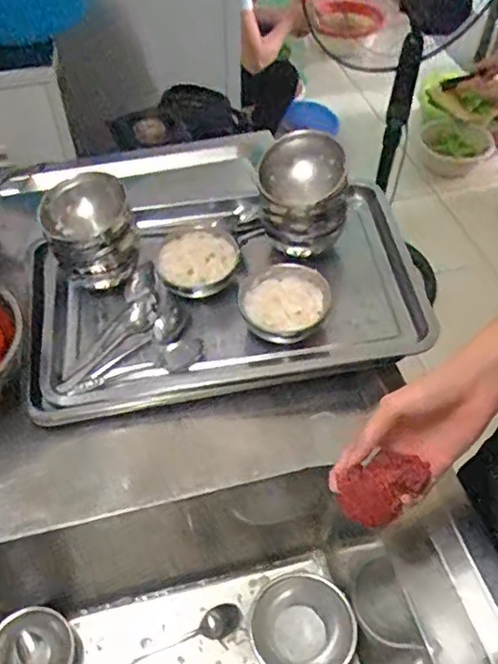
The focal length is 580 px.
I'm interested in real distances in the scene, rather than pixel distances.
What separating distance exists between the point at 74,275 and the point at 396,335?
41.0cm

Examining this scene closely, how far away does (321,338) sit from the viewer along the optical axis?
732mm

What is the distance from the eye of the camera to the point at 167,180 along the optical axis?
1.028m

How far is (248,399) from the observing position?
731 mm

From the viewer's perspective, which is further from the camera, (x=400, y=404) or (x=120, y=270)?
(x=120, y=270)

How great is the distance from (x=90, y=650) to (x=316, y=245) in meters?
0.631

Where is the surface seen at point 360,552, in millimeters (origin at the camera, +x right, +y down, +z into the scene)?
(166, 330, 853)

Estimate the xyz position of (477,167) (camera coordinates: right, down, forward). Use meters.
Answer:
(0.952, -0.680, 2.549)

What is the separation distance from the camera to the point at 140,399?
2.240ft

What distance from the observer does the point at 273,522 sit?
2.843 feet

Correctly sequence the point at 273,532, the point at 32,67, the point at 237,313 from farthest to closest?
the point at 32,67 → the point at 273,532 → the point at 237,313

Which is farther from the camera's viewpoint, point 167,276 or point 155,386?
point 167,276

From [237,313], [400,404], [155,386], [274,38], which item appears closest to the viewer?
[400,404]

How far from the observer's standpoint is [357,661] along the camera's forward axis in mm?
755

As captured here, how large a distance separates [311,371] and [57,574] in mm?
461

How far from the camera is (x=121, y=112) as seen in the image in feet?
4.579

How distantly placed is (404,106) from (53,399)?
125.1cm

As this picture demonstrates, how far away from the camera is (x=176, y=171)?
103.8 centimetres

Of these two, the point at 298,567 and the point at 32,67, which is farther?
the point at 32,67

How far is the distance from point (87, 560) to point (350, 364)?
18.41 inches

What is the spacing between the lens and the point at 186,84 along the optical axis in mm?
1557

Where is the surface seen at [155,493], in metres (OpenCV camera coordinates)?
(-0.103, 0.178, 0.627)

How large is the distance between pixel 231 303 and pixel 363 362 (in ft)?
0.612
